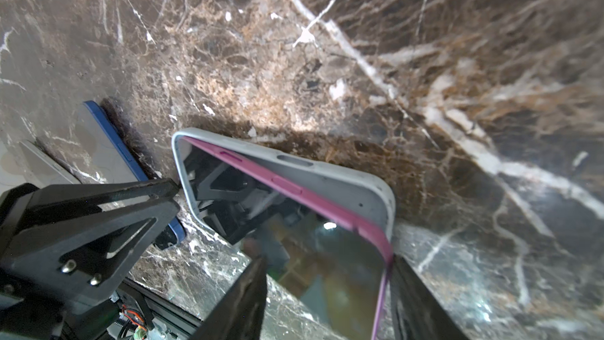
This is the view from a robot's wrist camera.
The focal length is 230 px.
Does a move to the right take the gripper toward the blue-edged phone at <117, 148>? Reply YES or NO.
NO
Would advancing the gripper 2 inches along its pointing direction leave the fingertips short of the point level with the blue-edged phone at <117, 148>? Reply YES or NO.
YES
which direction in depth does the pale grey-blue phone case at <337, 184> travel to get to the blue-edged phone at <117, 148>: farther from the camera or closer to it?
farther
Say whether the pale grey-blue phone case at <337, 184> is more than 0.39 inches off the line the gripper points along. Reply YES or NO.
YES
